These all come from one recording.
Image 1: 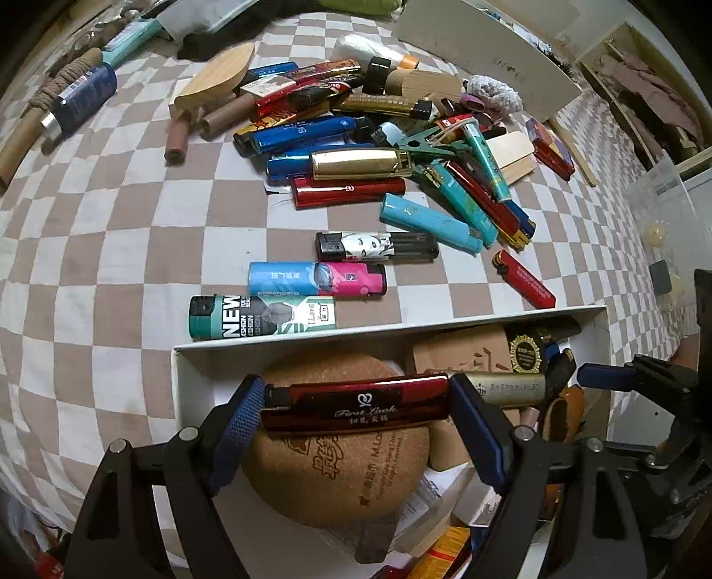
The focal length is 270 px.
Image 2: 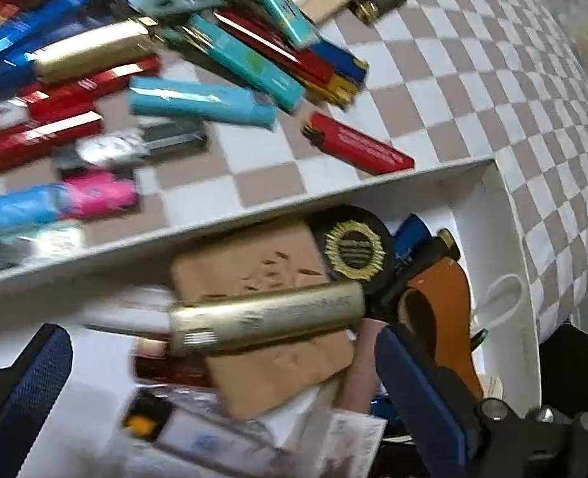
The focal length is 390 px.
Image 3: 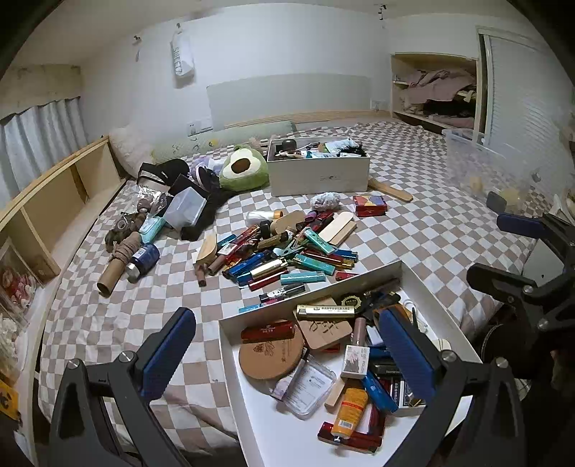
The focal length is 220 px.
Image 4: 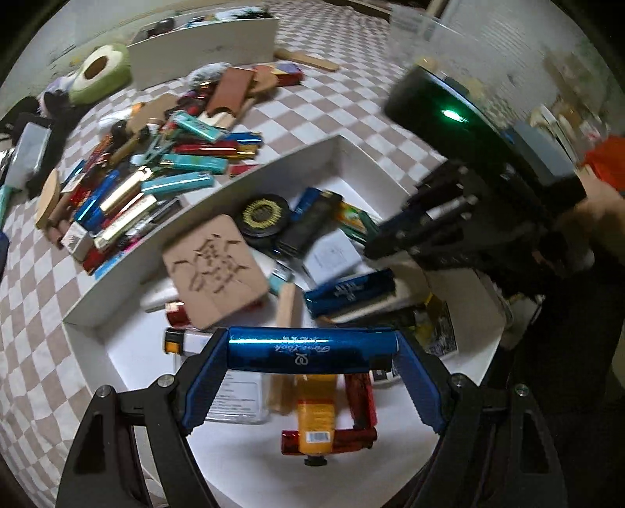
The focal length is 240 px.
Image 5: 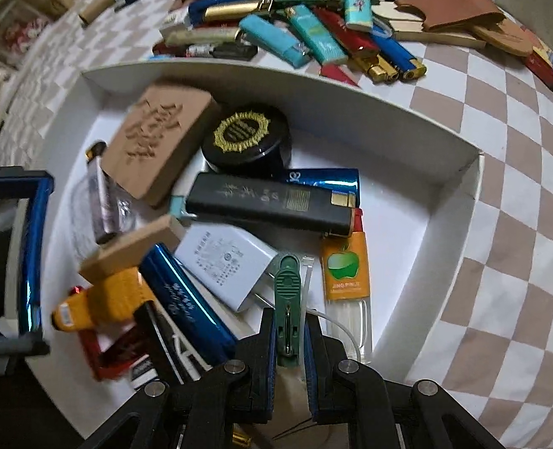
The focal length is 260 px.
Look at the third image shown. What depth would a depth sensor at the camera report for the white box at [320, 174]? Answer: 610 mm
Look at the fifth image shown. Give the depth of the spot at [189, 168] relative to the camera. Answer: 149 mm
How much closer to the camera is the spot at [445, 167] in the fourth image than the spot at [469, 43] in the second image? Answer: 165 mm
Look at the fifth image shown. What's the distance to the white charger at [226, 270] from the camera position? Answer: 119 mm
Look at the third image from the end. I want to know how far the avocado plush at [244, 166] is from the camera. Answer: 669 mm
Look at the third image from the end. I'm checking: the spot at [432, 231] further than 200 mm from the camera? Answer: yes
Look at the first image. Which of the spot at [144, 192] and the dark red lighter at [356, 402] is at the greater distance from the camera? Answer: the spot at [144, 192]
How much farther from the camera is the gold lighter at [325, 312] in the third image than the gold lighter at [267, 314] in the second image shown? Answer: 138 mm
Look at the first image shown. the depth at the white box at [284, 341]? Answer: 98 mm
